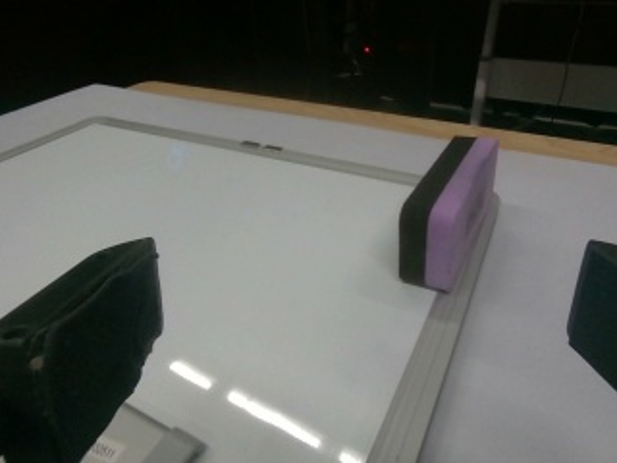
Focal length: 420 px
Operator: What distance is there between the point at (614, 72) and the point at (529, 215), in m? Leave out the unit.
Robot: 1.486
Operator: From the point at (444, 390), how far is the point at (616, 413), in m? Leave out the unit.
Robot: 0.071
Operator: How far back from the lens is the point at (427, 47), in m? Leave out the unit.
Robot: 1.784
Operator: Pick the farther one: the point at (529, 215) or the point at (616, 413).
Robot: point at (529, 215)
